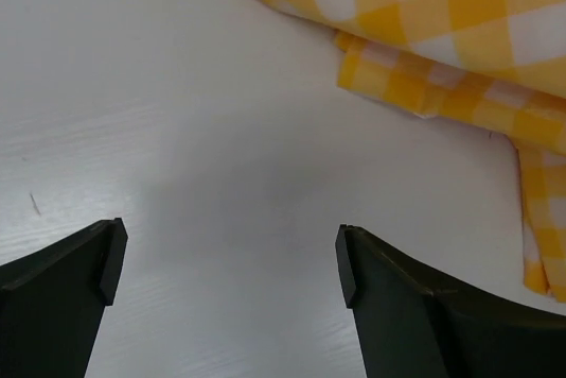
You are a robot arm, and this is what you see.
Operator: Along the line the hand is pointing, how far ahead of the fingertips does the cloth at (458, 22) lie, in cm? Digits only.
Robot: 13.7
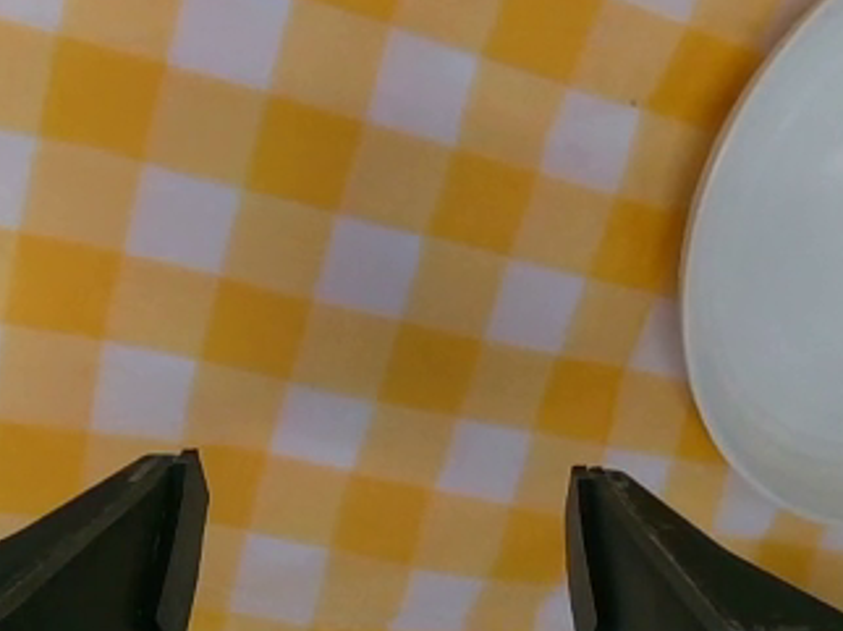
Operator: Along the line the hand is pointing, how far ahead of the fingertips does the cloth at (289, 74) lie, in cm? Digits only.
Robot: 14.2
